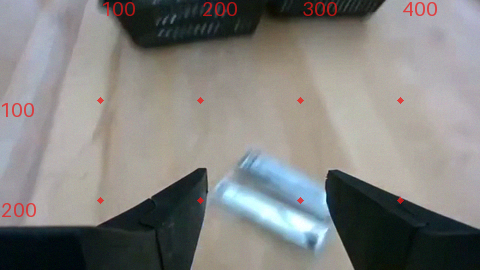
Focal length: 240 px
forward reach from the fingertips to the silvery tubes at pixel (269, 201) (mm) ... 48
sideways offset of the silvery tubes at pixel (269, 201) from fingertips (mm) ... right: 9
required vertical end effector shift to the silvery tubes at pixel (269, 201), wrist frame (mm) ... down: 48
